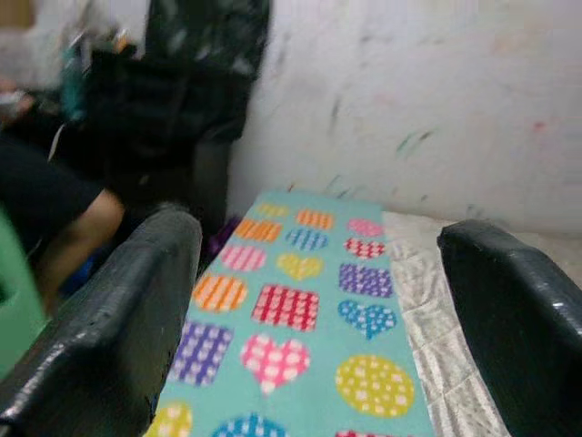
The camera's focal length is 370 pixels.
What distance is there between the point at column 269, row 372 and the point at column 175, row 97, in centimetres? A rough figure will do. ~76 centimetres
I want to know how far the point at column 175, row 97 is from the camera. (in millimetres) It's roughly 1004 millimetres from the lens.
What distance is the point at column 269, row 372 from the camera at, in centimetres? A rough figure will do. Maybe 59 centimetres.
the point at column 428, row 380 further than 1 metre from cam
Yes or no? no
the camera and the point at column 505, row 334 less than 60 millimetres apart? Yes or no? no
